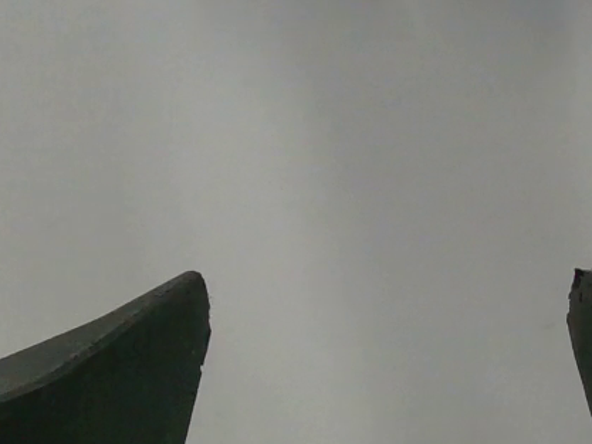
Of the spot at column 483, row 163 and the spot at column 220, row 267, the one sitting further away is the spot at column 220, row 267.
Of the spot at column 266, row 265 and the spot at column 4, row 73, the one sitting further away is the spot at column 4, row 73.
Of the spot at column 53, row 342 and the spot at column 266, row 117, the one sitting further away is the spot at column 266, row 117.
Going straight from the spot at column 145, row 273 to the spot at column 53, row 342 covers twenty centimetres.
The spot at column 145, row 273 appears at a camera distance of thirty centimetres.
